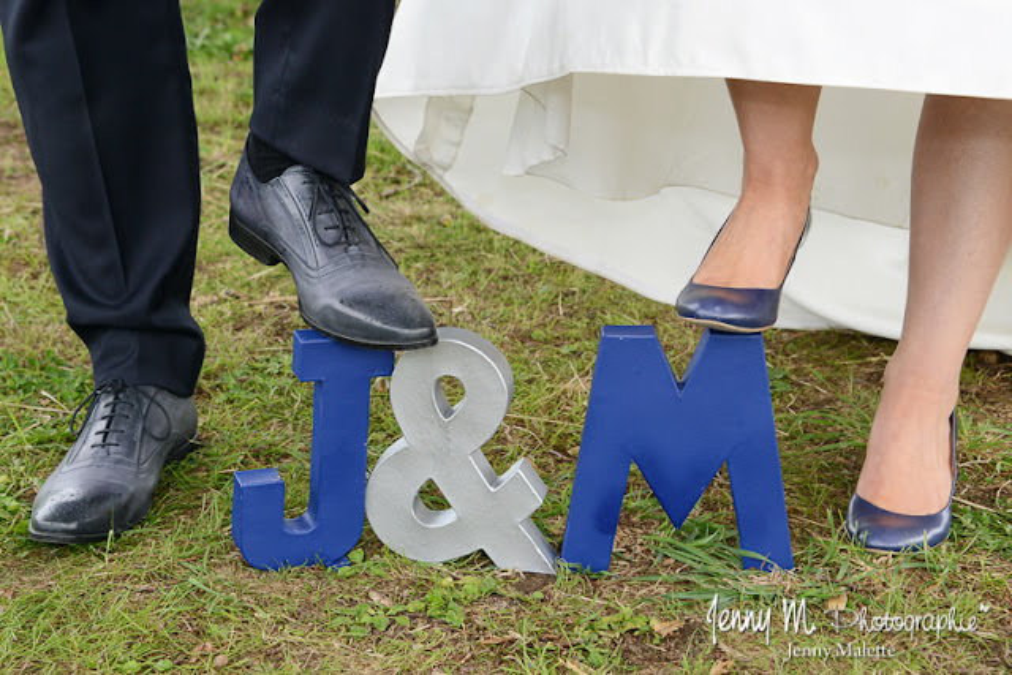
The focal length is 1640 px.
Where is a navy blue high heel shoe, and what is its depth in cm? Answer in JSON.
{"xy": [900, 525], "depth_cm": 134.5}
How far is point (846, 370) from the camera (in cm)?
172.1
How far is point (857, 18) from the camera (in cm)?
125.0
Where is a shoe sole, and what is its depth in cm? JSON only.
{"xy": [275, 258], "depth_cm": 140.6}
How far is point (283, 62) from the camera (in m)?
1.316
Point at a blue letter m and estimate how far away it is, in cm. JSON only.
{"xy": [679, 440], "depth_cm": 131.6}
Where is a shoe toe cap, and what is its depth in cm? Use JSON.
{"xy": [375, 313], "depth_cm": 129.8}
